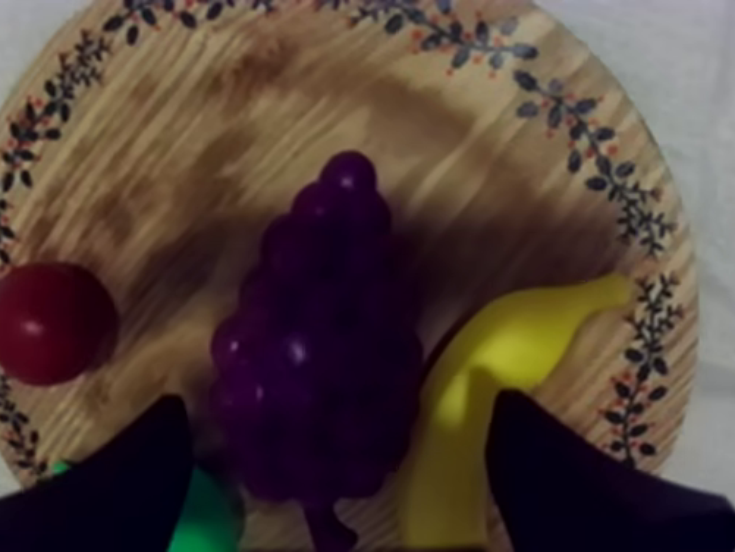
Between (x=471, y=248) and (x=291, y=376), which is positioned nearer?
(x=291, y=376)

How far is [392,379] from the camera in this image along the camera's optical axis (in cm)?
17.1

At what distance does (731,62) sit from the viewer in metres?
0.182

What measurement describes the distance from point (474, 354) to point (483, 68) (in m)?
0.098

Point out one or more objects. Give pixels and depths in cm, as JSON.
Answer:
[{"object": "board", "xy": [203, 131], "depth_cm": 20.7}, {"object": "small red fruit", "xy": [50, 323], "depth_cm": 18.5}, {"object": "grapes", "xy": [319, 353], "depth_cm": 16.6}]

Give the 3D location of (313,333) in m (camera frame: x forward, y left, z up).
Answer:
(0.166, 0.016, -0.017)

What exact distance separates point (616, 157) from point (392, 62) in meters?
0.087

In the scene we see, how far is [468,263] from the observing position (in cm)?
20.7

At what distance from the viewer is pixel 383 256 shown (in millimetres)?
176

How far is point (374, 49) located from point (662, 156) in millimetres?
110

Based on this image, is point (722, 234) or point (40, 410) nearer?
point (722, 234)

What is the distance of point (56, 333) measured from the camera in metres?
0.187

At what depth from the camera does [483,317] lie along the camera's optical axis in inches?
7.38

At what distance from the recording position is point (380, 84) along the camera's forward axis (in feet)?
0.637

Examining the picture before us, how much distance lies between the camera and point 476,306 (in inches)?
8.24

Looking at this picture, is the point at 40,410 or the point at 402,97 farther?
the point at 40,410

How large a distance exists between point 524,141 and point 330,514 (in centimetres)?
14.6

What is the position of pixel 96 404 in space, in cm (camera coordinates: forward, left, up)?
(23.5, 12.4, -5.9)
